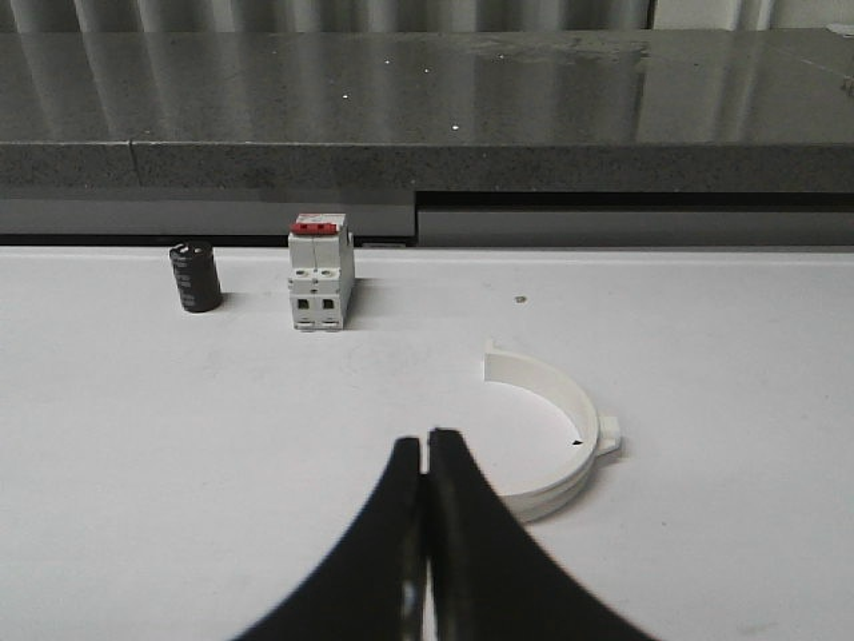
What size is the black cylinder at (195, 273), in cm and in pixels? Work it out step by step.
Actual size ≈ 5.2 cm
Opposite edges: (188, 242), (205, 310)
Apparent size = √((205 − 188)² + (310 − 242)²) = 70 px
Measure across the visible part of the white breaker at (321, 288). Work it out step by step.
Actual size ≈ 8.2 cm
Opposite edges: (321, 214), (321, 329)
Apparent size = 329 − 214 = 115 px
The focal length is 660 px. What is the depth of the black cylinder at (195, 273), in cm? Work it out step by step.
Depth = focal length × actual size / apparent size = 660 × 5.2 / 70 = 49.0 cm
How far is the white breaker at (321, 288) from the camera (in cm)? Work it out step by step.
Depth = focal length × actual size / apparent size = 660 × 8.2 / 115 = 47.1 cm
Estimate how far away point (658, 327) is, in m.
0.470
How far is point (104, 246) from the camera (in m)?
0.599
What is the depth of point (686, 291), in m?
0.512
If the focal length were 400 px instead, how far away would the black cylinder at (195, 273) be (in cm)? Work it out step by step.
Depth = focal length × actual size / apparent size = 400 × 5.2 / 70 = 29.7 cm
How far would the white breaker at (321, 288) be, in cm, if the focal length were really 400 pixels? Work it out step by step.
Depth = focal length × actual size / apparent size = 400 × 8.2 / 115 = 28.5 cm
